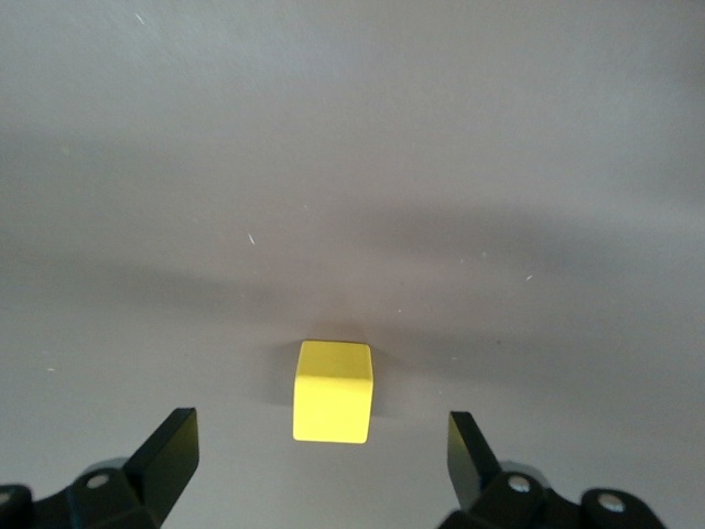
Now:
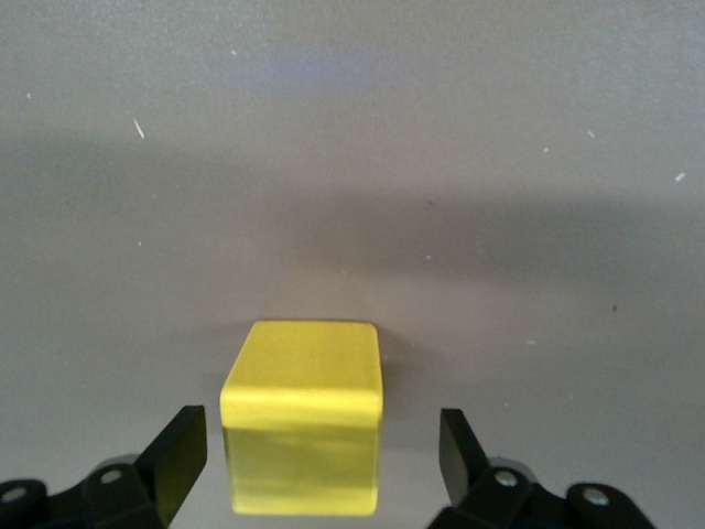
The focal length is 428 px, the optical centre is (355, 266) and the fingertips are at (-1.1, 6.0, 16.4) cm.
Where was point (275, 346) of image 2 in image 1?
[317, 355]
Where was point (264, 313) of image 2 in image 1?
[307, 335]
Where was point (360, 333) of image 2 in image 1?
[361, 349]
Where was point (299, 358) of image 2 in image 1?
[330, 362]
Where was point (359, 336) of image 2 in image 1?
[360, 351]
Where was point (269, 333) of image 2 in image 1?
[312, 348]
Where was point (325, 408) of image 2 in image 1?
[345, 387]
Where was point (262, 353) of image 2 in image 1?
[311, 359]
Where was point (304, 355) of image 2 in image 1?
[333, 361]
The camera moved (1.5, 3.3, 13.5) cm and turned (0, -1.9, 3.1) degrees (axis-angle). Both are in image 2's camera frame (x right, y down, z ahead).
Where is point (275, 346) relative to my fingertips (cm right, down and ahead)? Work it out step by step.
In image 1: (317, 355)
Lens distortion: small
With the camera's turn undone = (317, 355) rotated by (0, 1.9, -3.1) degrees = (336, 356)
Disparity in x = 336 - 275 = 61 px
Pixels from centre = 336 - 355 = -19 px
Depth = (focal length * move right - pixels from centre * move ahead) / disparity = (428 * 1.5 - (-19) * 13.5) / 61 = (642 - (-256.5)) / 61 = 898.5 / 61 = 14.7 cm
Right of the camera = (x - centre x) * depth / focal length = (275 - 355) * 14.7 / 428 = -2.7 cm
Down from the camera = (y - centre y) * depth / focal length = (346 - 266) * 14.7 / 428 = 2.7 cm
From the fingertips = (right, down, depth) - fingertips = (-2.7, 2.7, 14.7) - (-1.1, 6.0, 16.4) = (-1.6, -3.3, -1.7) cm
If I closed now, would that point be between the fingertips? no
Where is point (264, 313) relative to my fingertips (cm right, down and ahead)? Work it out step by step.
In image 1: (307, 335)
Lens distortion: small
With the camera's turn undone = (307, 335) rotated by (0, 1.9, -3.1) degrees = (325, 337)
Disparity in x = 325 - 264 = 61 px
Pixels from centre = 325 - 355 = -30 px
Depth = (focal length * move right - pixels from centre * move ahead) / disparity = (428 * 1.5 - (-30) * 13.5) / 61 = (642 - (-405)) / 61 = 1047 / 61 = 17.2 cm
Right of the camera = (x - centre x) * depth / focal length = (264 - 355) * 17.2 / 428 = -3.7 cm
Down from the camera = (y - centre y) * depth / focal length = (313 - 266) * 17.2 / 428 = 1.9 cm
From the fingertips = (right, down, depth) - fingertips = (-3.7, 1.9, 17.2) - (-1.1, 6.0, 16.4) = (-2.6, -4.1, 0.8) cm
If I closed now, would that point be between the fingertips? no
